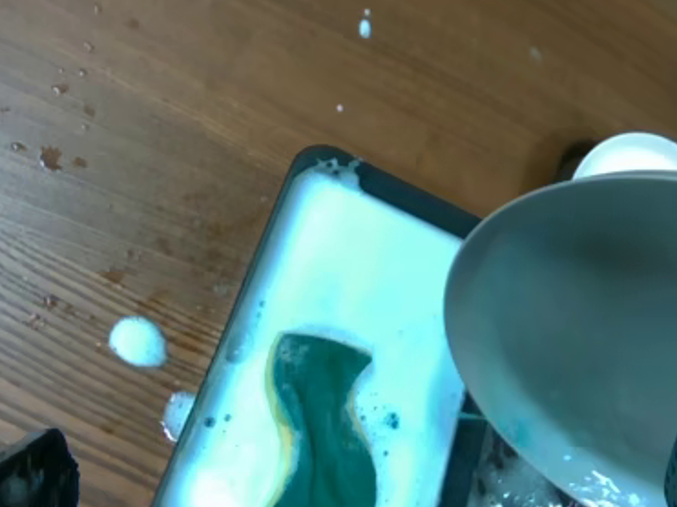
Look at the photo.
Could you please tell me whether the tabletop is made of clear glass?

No, it looks like wood.

What's the length of the vector from the green sponge located at (320,433) to the foamy basin located at (318,163)?

Straight-line distance, the green sponge located at (320,433) to the foamy basin located at (318,163): 0.192 metres.

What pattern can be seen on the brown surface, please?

Wood grain lines.

Give me the difference in range between the spot at pixel (48,144) and the spot at pixel (526,269), the first being farther.

The depth gap between the spot at pixel (526,269) and the farther spot at pixel (48,144) is 0.169 metres.

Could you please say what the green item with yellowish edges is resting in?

White suds in a dark-rimmed container.

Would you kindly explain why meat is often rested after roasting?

Resting lets the juices settle back through the meat so it stays moist when sliced.

